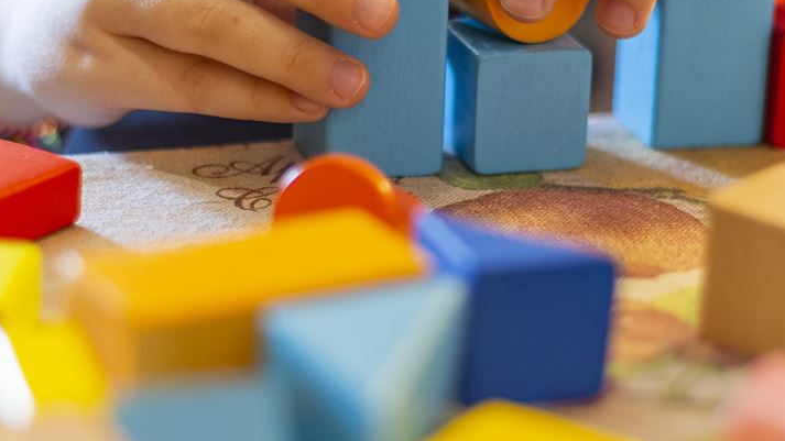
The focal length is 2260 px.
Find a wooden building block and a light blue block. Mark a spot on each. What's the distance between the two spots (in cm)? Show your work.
Wooden building block: pixel (222, 289), depth ~ 33.9 cm
Light blue block: pixel (398, 53), depth ~ 45.4 cm
Offset across the image ~ 4.3 cm
Depth offset = 45.4 - 33.9 = 11.5 cm
Total distance = sqrt(offset across the image**2 + depth offset**2) = sqrt(4.3**2 + 11.5**2) = 12.3 cm
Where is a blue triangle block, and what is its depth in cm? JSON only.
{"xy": [367, 373], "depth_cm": 32.3}
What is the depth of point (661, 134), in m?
0.482
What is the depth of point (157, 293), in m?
0.336
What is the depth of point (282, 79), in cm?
45.0
